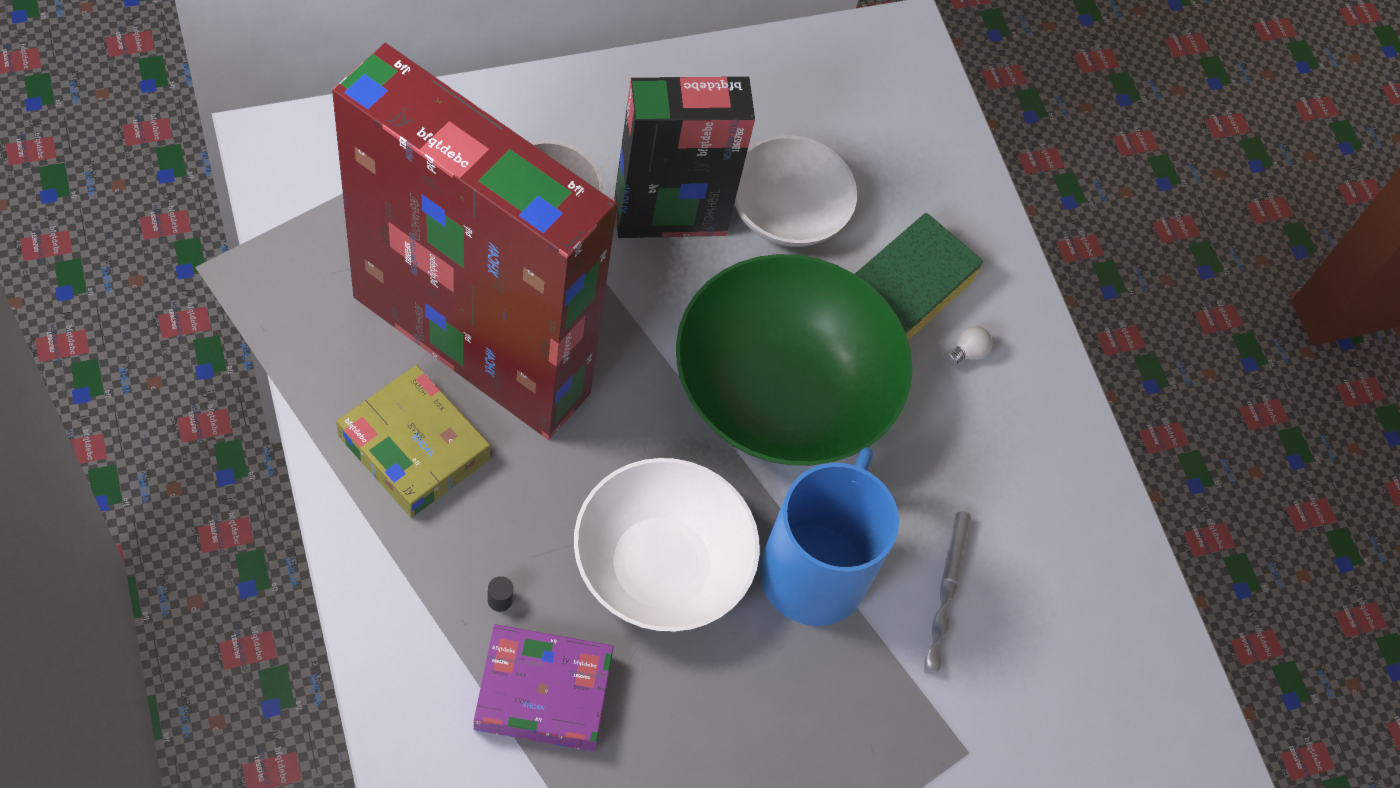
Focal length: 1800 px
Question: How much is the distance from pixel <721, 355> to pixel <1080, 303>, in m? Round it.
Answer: 1.2

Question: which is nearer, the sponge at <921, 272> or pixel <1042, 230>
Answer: sponge at <921, 272>

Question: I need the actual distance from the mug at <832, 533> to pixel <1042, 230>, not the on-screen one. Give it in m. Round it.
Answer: 1.3

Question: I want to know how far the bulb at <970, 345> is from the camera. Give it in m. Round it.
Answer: 1.4

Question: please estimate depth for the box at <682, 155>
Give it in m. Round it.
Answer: 1.3

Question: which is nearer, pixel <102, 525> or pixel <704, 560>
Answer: pixel <704, 560>

